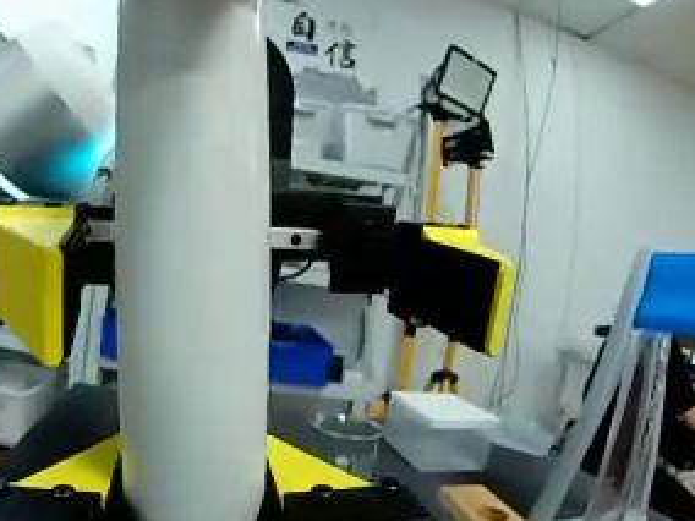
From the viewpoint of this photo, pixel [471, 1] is 270 centimeters away.
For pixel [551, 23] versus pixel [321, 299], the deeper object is pixel [551, 23].
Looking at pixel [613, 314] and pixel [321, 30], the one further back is pixel [613, 314].
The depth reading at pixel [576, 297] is 287 centimeters.
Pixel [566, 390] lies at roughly 252 centimeters from the camera.
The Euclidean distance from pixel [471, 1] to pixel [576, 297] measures 178 centimeters.
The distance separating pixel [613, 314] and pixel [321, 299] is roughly 190 centimeters.
